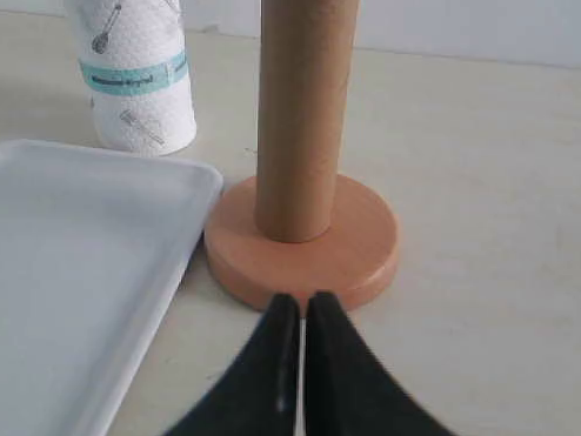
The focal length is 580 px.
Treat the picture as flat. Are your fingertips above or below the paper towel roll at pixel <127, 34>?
Below

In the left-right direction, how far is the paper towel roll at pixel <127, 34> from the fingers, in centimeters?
Left 12.2 centimeters

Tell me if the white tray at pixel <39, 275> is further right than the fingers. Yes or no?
No

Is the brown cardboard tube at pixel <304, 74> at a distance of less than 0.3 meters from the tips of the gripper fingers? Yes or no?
Yes

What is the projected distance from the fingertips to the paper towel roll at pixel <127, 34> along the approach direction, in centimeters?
About 31.7 centimeters

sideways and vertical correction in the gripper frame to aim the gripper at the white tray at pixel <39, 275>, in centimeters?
Left 16.2 centimeters, then down 10.8 centimeters

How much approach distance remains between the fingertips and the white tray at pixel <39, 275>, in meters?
About 0.216 meters

